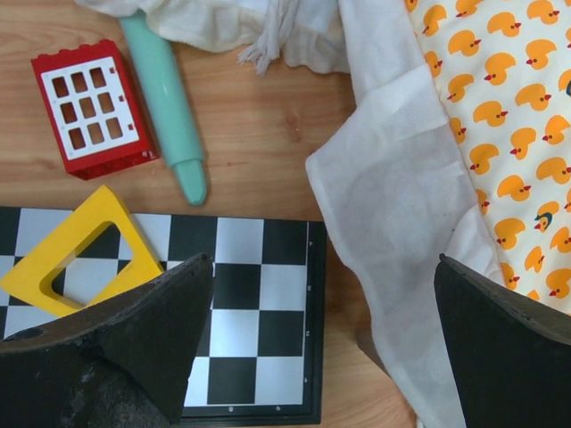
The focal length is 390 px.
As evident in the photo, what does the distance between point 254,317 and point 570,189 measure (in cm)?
22.7

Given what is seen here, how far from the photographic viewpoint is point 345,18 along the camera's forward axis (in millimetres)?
216

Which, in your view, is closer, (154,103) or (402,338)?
(402,338)

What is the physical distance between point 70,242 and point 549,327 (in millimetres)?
295

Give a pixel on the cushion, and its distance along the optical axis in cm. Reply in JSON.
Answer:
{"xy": [566, 107], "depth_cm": 18.4}

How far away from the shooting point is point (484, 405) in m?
0.097

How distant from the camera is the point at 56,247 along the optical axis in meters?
0.286

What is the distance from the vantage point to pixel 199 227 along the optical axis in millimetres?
308

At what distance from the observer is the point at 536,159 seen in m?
0.186

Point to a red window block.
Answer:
(94, 107)

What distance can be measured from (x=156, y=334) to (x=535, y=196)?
0.610 ft

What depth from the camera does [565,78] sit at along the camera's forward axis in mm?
185

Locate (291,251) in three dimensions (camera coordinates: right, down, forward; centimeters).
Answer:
(0.5, 3.0, 30.9)

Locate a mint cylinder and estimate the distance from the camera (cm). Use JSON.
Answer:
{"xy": [165, 107], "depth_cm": 32.5}

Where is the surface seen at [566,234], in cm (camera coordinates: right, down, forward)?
(15.0, 1.1, 18.9)

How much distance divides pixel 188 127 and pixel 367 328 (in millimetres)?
232

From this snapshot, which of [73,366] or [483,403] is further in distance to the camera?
[483,403]

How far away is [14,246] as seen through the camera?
300 mm

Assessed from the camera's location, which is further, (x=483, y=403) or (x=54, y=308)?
(x=54, y=308)

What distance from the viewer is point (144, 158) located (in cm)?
34.3
